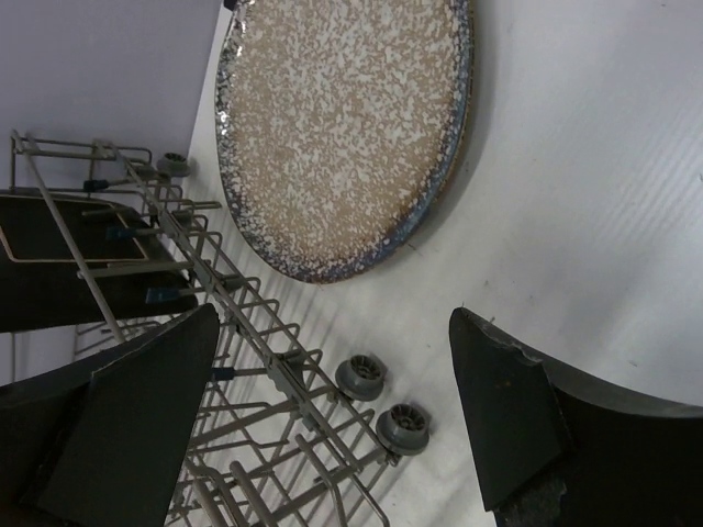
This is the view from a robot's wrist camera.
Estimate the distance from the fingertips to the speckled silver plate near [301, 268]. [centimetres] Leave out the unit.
20.3

